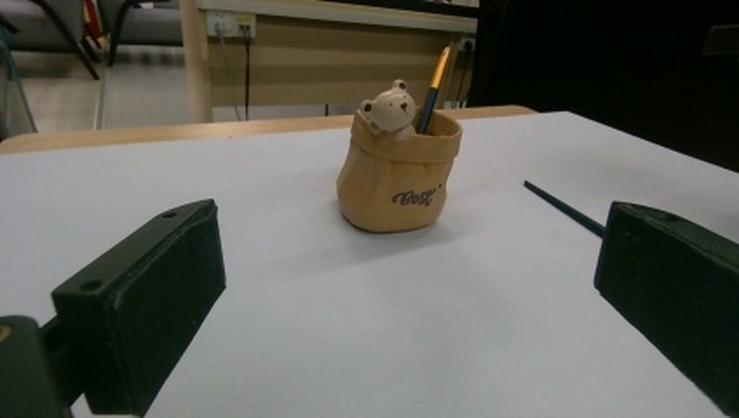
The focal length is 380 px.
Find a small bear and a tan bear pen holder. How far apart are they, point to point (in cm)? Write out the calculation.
Small bear: at (389, 110), depth: about 22.5 cm
Tan bear pen holder: at (391, 183), depth: about 25.5 cm
Offset in the image plane: about 4.2 cm
Depth offset = 25.5 - 22.5 = 3.0 cm
Straight-line distance = sqrt(offset in the image plane^2 + depth offset^2) = sqrt(4.2^2 + 3.0^2) = 5.2 cm
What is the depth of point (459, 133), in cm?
26.0
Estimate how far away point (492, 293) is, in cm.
24.0
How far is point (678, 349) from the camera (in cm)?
7.3
